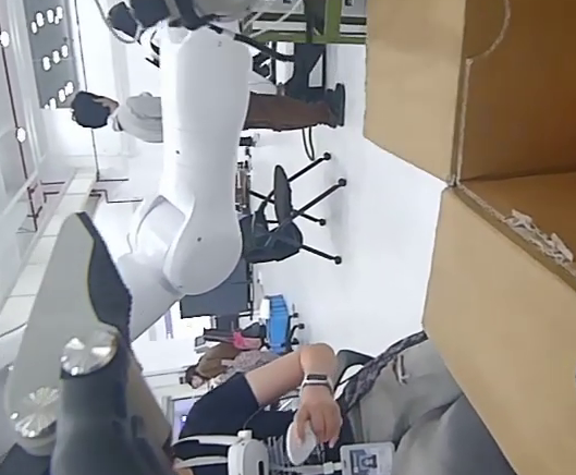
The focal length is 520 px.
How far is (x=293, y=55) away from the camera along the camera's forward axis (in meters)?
3.559

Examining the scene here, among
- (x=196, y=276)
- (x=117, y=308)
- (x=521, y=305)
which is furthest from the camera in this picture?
(x=196, y=276)

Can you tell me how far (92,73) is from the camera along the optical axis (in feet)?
20.581

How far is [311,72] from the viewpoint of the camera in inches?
141.53

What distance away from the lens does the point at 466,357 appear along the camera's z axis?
0.332 metres

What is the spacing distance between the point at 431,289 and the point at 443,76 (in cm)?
15.3

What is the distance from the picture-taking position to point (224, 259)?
64.0 cm

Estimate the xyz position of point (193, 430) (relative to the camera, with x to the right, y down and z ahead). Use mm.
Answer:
(-214, 433, 1240)

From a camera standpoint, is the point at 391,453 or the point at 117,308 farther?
the point at 391,453

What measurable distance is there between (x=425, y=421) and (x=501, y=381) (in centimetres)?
76.2

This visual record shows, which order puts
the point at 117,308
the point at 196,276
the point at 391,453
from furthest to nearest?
the point at 391,453
the point at 196,276
the point at 117,308

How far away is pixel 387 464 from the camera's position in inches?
41.73

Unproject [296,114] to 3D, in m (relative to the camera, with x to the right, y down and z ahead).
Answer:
(0.033, -0.768, 3.279)

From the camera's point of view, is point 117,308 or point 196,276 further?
point 196,276

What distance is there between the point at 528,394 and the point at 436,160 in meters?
0.168

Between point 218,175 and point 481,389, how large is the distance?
1.215 feet

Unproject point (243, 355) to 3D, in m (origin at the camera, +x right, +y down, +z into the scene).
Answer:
(-0.375, 0.966, 4.431)

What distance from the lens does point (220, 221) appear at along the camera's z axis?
615 millimetres

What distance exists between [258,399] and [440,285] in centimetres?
97.5

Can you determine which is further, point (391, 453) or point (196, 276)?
point (391, 453)

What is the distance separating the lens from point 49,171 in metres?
6.553

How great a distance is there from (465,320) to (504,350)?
0.045m

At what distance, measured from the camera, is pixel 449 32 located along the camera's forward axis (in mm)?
320
